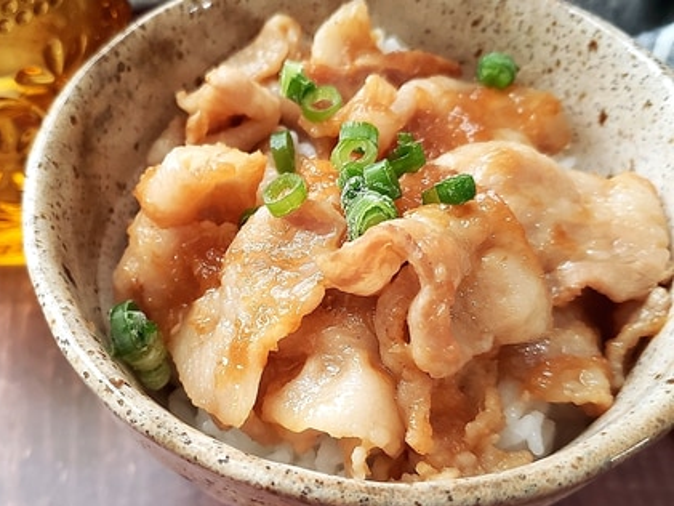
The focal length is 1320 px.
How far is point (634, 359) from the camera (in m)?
0.241
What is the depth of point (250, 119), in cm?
26.4
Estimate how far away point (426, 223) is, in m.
0.219
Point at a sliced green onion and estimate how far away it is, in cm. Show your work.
Location: (140, 345)
Opposite edges: (117, 305), (162, 386)
Size in the image = √((162 − 117)² + (386 − 305)²) = 93 px
Physical size ≈ 1.7 cm
Depth = focal length × physical size / size in the image = 1320 × 1.7 / 93 = 24.1 cm
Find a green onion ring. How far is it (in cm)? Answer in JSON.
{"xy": [452, 191], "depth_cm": 22.8}
